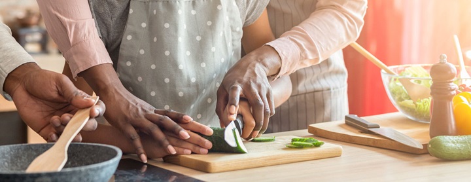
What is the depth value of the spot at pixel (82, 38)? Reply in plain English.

The depth is 2.33 meters.

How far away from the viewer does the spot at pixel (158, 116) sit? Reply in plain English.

Roughly 2.22 meters from the viewpoint.

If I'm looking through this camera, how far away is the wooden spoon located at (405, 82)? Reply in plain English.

2.68 meters from the camera.

